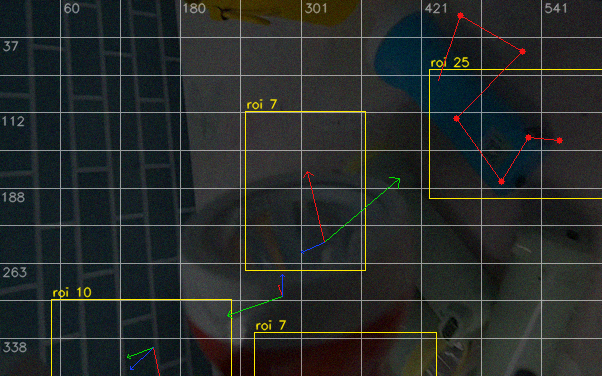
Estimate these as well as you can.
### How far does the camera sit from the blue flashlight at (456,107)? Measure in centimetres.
24.1 centimeters

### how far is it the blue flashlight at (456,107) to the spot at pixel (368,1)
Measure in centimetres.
13.8 centimeters

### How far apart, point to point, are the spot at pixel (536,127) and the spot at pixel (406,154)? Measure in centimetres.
10.4 centimeters

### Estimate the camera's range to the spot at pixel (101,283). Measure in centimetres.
65.8 centimeters

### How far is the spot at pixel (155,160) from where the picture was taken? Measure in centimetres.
70.8 centimeters

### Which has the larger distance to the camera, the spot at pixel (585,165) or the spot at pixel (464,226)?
the spot at pixel (464,226)

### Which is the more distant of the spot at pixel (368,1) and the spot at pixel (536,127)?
the spot at pixel (368,1)

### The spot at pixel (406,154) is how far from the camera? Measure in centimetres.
32.0 centimeters

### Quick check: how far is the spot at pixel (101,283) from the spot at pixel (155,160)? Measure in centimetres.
16.6 centimeters

